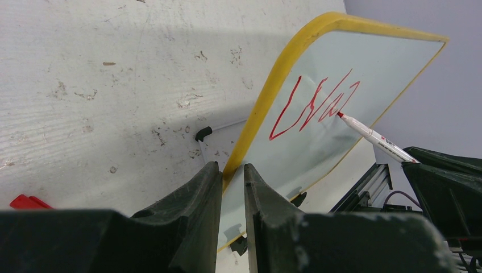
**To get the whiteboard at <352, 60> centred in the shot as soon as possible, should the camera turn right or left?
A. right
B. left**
A

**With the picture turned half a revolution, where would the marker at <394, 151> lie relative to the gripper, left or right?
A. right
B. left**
B

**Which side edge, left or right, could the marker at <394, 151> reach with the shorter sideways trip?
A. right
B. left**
A

